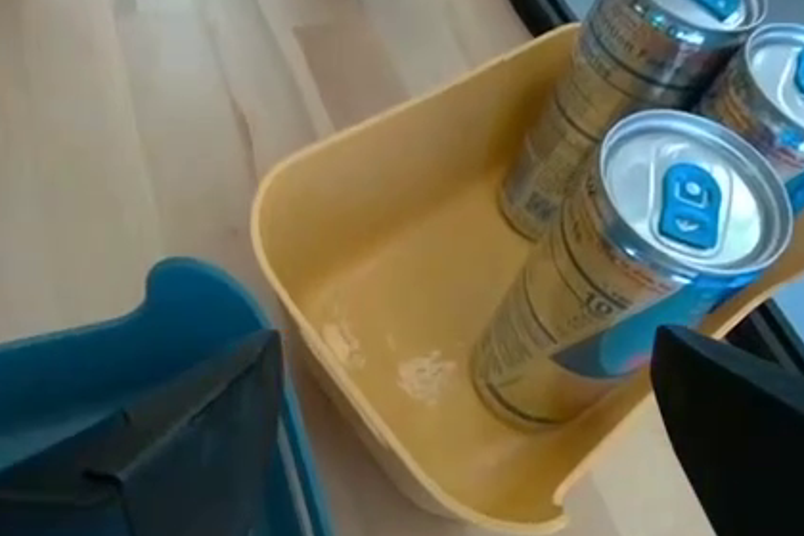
### I want to know the distance between the gripper fingertips and the yellow tray seen at (372, 299).
17.0 centimetres

